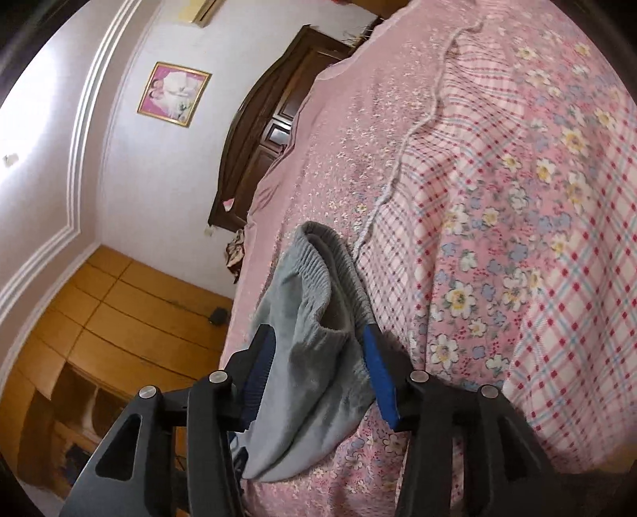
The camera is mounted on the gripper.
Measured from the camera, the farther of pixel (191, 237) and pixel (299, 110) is pixel (191, 237).
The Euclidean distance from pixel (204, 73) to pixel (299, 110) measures 1.00 m.
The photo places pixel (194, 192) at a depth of 2.18 m.
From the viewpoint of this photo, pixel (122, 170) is 1.87 m away.
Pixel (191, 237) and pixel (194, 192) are 0.54 m apart.
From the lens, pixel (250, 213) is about 1.89 m away.
